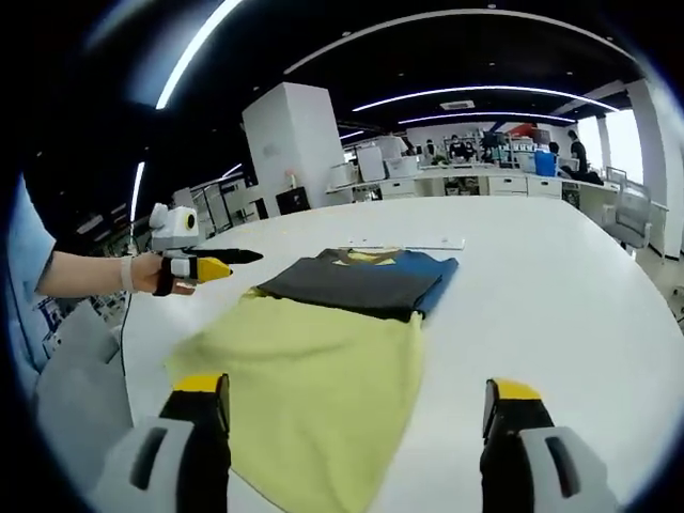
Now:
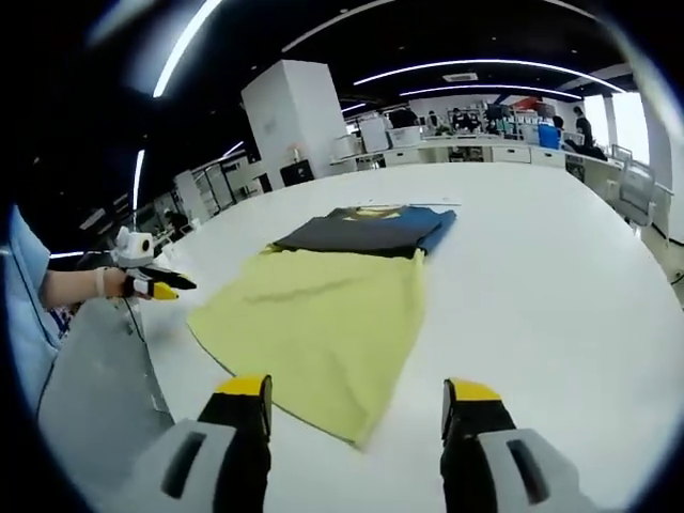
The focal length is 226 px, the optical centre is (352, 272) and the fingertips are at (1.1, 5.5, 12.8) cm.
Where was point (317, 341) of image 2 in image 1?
[297, 421]
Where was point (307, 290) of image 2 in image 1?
[290, 352]
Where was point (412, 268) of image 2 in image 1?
[407, 335]
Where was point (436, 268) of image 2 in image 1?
[435, 330]
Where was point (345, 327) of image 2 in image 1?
[329, 408]
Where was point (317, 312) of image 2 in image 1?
[298, 384]
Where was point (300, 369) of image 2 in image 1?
[278, 451]
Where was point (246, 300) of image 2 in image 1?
[223, 355]
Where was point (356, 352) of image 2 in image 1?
[340, 440]
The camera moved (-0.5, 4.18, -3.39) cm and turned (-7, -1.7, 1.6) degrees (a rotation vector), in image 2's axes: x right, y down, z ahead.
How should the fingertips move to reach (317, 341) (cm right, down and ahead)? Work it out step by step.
In image 1: (297, 421)
Lens distortion: too large to triangulate
Estimated depth ≈ 21.1 cm
Right of the camera ≈ -3.4 cm
Down from the camera ≈ 6.7 cm
Offset = (right, down, depth) - fingertips = (-3.4, 6.7, 21.1) - (1.1, 5.5, 12.8) = (-4.5, 1.2, 8.3) cm
Between the fingers? no
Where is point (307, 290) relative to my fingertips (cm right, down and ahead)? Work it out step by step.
In image 1: (290, 352)
Lens distortion: too large to triangulate
Estimated depth ≈ 29.3 cm
Right of the camera ≈ -6.0 cm
Down from the camera ≈ 2.3 cm
Offset = (right, down, depth) - fingertips = (-6.0, 2.3, 29.3) - (1.1, 5.5, 12.8) = (-7.1, -3.2, 16.5) cm
Between the fingers? no
